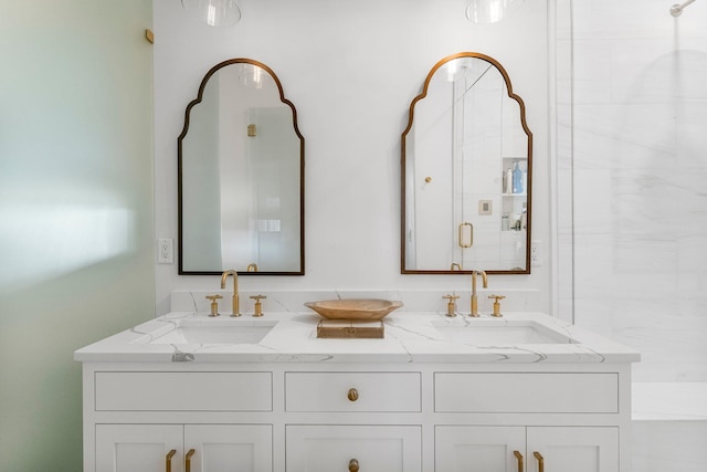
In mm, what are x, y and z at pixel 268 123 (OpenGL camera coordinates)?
(-397, 530, -1805)

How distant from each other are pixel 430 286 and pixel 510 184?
61 cm

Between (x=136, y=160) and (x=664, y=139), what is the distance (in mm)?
2440

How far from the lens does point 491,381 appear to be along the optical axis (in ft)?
3.96

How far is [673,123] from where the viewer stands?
5.95 feet

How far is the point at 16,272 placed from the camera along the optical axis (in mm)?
1116

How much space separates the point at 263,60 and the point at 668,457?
7.96ft

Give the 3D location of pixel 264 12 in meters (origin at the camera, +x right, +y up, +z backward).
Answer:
(-0.42, 1.06, -1.83)

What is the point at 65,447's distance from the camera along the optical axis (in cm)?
131

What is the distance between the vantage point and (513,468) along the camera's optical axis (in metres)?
1.20

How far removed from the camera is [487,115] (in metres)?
1.79

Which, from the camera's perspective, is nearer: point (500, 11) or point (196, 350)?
point (196, 350)

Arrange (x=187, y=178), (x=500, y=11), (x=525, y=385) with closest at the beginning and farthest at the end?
(x=525, y=385)
(x=500, y=11)
(x=187, y=178)

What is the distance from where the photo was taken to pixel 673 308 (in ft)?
6.01

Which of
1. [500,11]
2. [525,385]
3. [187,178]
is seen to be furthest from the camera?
[187,178]

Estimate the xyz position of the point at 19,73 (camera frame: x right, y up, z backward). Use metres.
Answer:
(-0.99, 0.48, -1.13)

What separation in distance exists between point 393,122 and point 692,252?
1.55 metres

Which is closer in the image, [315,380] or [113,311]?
[315,380]

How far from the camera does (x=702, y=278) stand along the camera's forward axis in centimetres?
183

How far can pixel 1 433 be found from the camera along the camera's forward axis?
3.49 feet

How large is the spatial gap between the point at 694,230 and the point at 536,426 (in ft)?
4.49

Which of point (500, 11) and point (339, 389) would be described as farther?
point (500, 11)

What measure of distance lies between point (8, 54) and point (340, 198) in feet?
4.04
